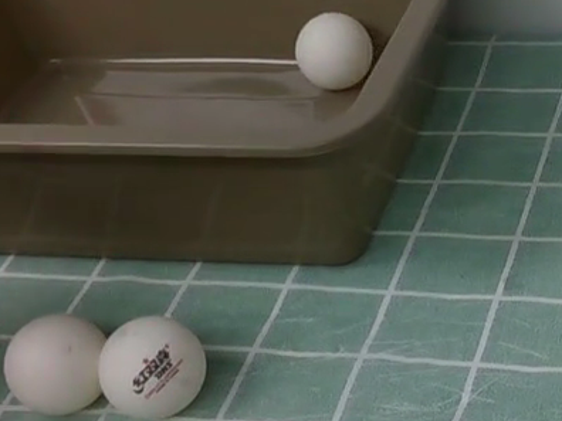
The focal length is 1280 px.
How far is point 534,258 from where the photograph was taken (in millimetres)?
551

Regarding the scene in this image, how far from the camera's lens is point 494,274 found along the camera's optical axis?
54.8 centimetres

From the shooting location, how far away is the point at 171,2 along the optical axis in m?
0.730

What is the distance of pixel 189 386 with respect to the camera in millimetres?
514

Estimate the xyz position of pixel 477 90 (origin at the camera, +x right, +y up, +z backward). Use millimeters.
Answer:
(102, 64, -670)

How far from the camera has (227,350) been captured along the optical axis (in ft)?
1.809

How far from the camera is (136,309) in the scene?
0.588 m

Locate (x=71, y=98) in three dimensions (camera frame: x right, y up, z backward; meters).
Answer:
(-0.114, 0.062, -0.748)

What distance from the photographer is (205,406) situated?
1.731 feet

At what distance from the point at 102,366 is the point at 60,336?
0.025 meters

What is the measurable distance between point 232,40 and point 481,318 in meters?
0.270

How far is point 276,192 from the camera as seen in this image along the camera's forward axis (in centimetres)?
53.9

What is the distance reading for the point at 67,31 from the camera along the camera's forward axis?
76.7 cm

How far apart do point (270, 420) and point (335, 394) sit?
0.027 metres

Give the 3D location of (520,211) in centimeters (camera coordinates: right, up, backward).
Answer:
(10.8, 0.0, -57.9)

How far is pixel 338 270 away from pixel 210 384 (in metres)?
0.080
